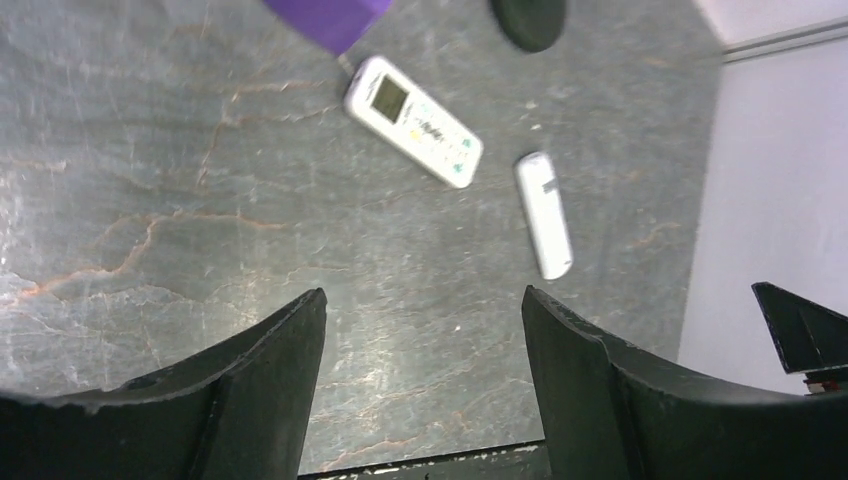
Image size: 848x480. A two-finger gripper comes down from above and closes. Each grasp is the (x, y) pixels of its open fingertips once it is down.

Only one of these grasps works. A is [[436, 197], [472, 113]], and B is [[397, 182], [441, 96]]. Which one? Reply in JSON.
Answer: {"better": "B", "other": "off_balance"}

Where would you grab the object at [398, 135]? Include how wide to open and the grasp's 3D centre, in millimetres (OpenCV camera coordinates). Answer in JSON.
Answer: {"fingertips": [[397, 177], [417, 76]], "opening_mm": 87, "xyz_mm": [-19, -94, 359]}

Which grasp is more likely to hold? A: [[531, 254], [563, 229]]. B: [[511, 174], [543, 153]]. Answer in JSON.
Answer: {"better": "A", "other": "off_balance"}

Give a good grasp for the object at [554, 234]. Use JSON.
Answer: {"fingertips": [[521, 247], [567, 224]]}

